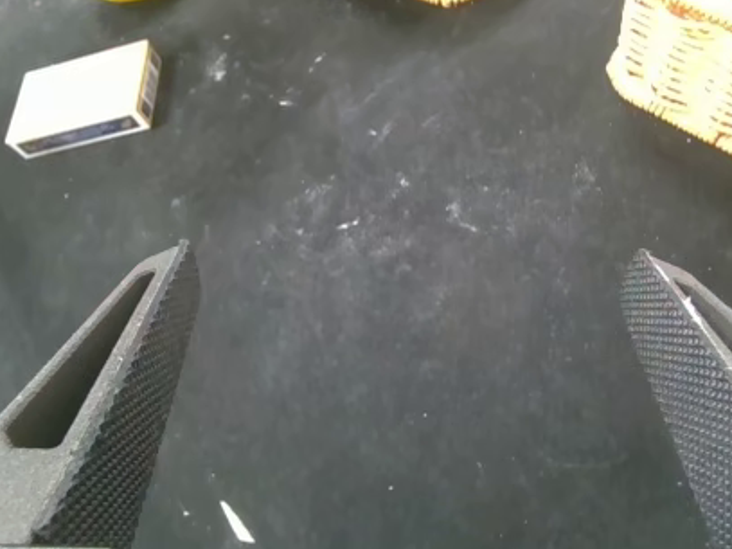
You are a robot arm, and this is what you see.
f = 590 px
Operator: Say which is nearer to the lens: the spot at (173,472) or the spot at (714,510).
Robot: spot at (714,510)
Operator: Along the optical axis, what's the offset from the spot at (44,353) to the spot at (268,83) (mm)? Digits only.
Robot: 49
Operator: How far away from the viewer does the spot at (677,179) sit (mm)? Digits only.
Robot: 264
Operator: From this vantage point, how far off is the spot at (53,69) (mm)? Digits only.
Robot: 401
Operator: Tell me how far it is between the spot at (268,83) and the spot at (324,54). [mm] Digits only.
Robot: 38
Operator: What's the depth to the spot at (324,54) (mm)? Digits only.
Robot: 362
